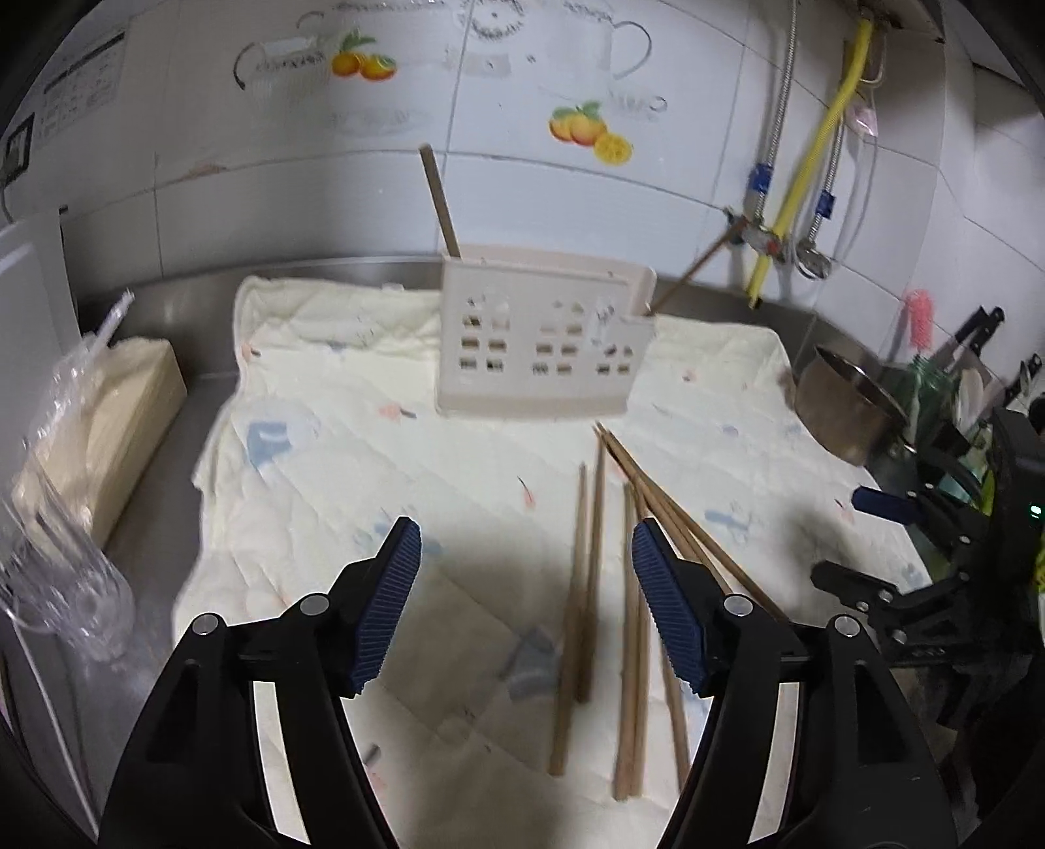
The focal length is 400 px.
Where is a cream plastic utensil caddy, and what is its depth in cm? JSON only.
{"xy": [546, 334], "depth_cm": 32.3}
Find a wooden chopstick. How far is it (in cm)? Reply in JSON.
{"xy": [426, 160], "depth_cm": 21.0}
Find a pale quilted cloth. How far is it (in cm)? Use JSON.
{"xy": [332, 440], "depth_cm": 30.3}
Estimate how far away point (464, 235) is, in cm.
38.8
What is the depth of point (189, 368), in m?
0.34
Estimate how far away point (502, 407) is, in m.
0.36
